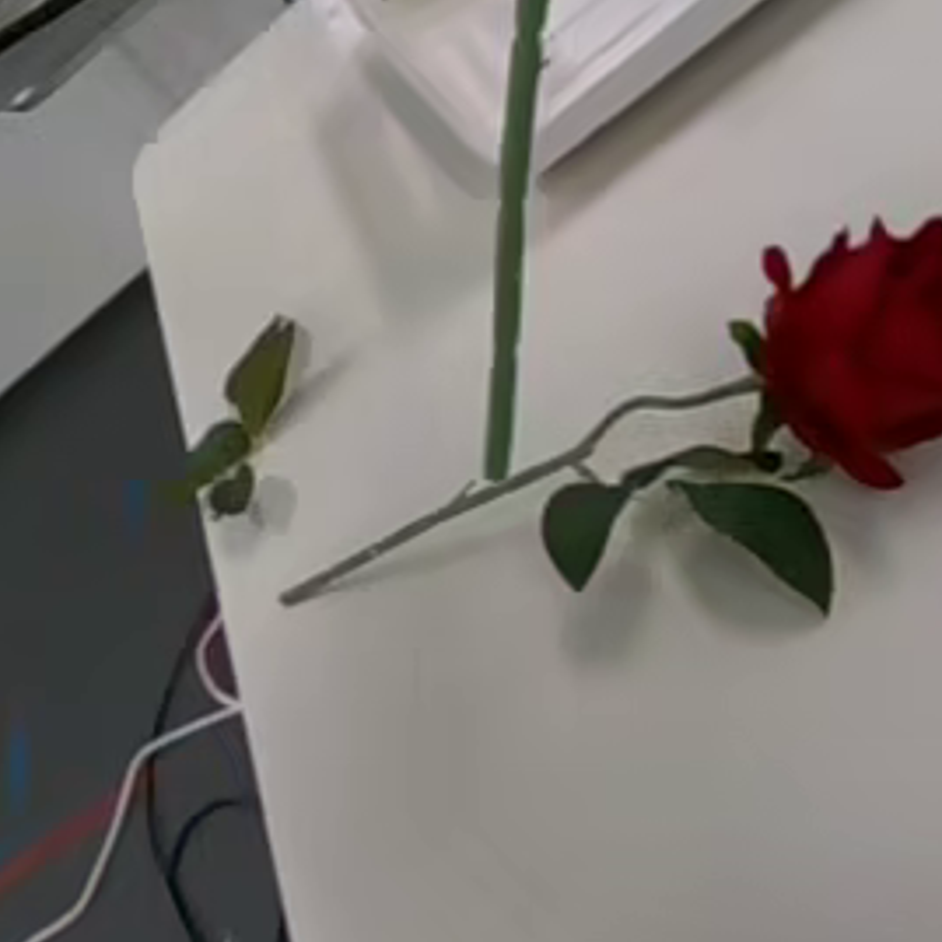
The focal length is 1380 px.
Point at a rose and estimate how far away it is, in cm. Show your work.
Location: (884, 348)
Opposite edges: (826, 252), (929, 439)
Size in the image = √((929 - 826)² + (439 - 252)²) = 213 px
Actual size ≈ 6.9 cm
Distance = focal length · actual size / size in the image = 1380 · 6.9 / 213 = 44.7 cm
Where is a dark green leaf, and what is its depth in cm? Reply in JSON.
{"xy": [782, 534], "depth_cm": 45.1}
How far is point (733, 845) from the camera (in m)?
0.42
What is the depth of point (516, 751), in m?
0.50
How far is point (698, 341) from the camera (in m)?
0.55
